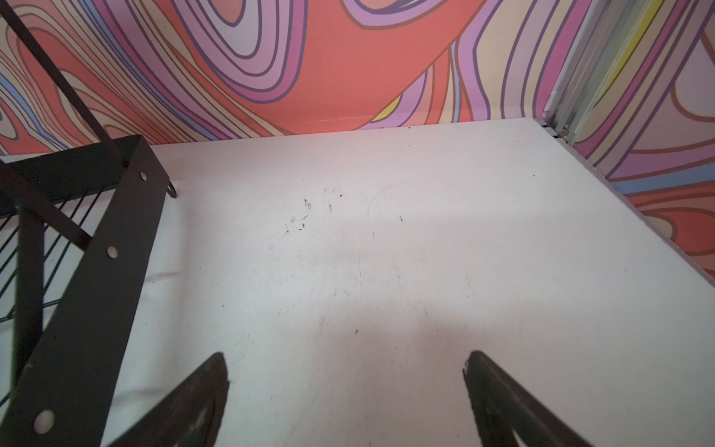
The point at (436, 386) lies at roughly 14.9 cm from the camera.
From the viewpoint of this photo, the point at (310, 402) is 14.9 cm away.
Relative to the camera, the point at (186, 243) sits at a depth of 24.9 cm.
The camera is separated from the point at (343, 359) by 16.4 cm.
